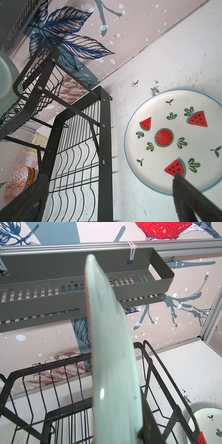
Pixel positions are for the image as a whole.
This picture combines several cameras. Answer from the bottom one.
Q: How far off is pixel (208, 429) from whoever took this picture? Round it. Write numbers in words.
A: thirty-three centimetres
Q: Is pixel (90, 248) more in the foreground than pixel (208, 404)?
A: yes
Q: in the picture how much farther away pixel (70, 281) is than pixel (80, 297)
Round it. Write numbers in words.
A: nine centimetres
